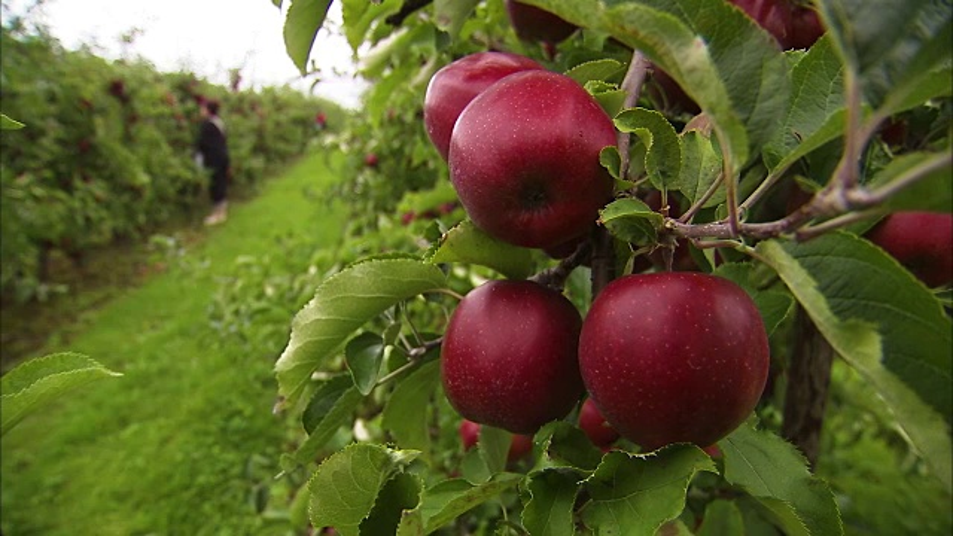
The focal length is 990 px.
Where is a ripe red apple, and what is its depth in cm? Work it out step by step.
Location: (673, 358)
Edges: (579, 346), (767, 369)
Size in the image = √((767 − 579)² + (369 − 346)²) = 189 px
Real size ≈ 7.7 cm
Depth = focal length × real size ÷ size in the image = 990 × 7.7 ÷ 189 = 40.3 cm
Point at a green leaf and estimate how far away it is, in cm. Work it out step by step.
Location: (347, 313)
Edges: (276, 371), (419, 261)
Size in the image = √((419 − 276)² + (371 − 261)²) = 180 px
Real size ≈ 8.9 cm
Depth = focal length × real size ÷ size in the image = 990 × 8.9 ÷ 180 = 49.0 cm
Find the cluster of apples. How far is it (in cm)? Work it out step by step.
Location: (535, 326)
Edges: (445, 67), (675, 439)
Size in the image = √((675 − 445)² + (439 − 67)²) = 437 px
Real size ≈ 19.2 cm
Depth = focal length × real size ÷ size in the image = 990 × 19.2 ÷ 437 = 43.5 cm
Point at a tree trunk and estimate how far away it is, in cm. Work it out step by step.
Location: (807, 387)
Edges: (806, 313), (810, 465)
Size in the image = √((810 − 806)² + (465 − 313)²) = 152 px
Real size ≈ 12.7 cm
Depth = focal length × real size ÷ size in the image = 990 × 12.7 ÷ 152 = 82.7 cm
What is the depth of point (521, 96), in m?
0.436
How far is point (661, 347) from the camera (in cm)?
40.1
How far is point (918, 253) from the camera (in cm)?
52.4
